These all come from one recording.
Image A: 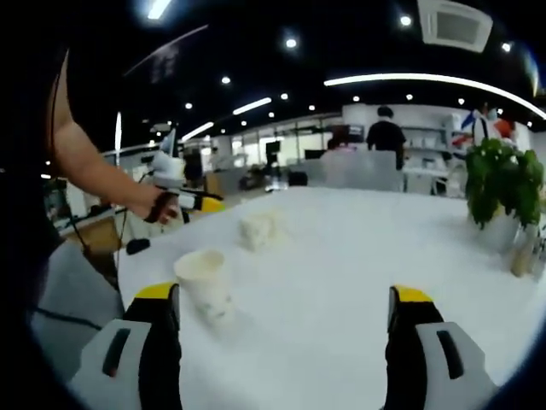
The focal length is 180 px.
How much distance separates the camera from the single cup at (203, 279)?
181 mm
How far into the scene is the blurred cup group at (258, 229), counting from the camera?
415 mm
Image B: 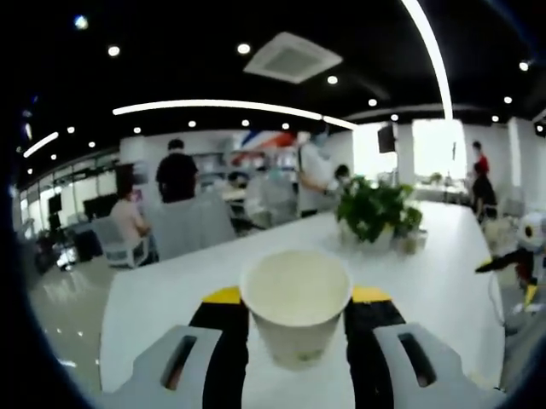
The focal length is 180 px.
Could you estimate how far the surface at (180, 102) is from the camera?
2263 mm
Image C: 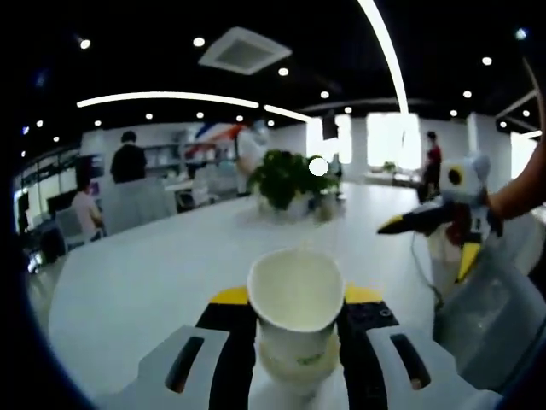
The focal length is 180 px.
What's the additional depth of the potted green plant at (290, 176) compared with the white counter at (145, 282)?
355 mm
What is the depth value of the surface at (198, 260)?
453 mm
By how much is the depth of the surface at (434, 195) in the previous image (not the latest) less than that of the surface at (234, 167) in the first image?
3082 mm
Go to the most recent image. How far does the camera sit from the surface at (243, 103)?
3694 mm
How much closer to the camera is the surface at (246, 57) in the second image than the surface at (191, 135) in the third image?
2809 mm
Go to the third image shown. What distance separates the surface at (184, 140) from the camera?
4270 mm
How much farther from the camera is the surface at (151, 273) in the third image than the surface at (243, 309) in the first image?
118 mm
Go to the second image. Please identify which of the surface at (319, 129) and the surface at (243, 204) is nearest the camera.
the surface at (319, 129)
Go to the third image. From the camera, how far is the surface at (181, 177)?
4358 mm
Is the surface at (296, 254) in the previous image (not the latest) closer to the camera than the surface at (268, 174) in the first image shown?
yes
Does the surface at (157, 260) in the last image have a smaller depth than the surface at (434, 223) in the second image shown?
yes
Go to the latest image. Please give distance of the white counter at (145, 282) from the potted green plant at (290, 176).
599 mm
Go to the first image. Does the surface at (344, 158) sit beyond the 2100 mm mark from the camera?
no
